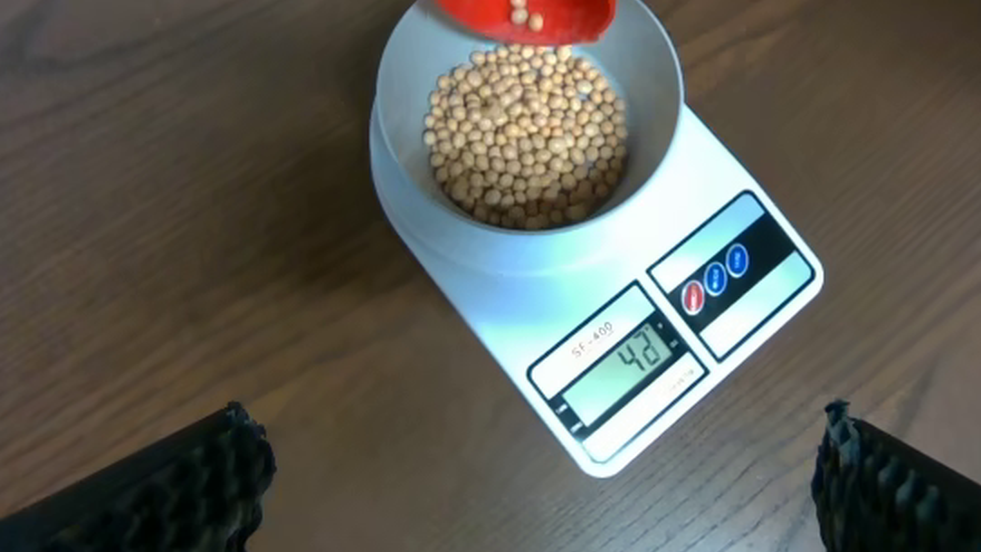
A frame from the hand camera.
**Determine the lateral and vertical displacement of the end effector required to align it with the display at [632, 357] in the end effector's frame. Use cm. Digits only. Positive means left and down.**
-3.9, 9.4

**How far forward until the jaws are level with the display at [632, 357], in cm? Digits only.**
14.9

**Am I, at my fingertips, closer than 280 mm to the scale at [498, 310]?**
yes

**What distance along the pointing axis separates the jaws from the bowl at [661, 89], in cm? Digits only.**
17.8

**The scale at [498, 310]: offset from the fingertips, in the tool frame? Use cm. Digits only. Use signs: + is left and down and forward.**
2.2, 7.3, 15.6

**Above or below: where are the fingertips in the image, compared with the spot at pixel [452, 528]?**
above

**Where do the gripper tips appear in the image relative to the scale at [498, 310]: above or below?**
below

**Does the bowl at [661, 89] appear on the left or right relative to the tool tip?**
right

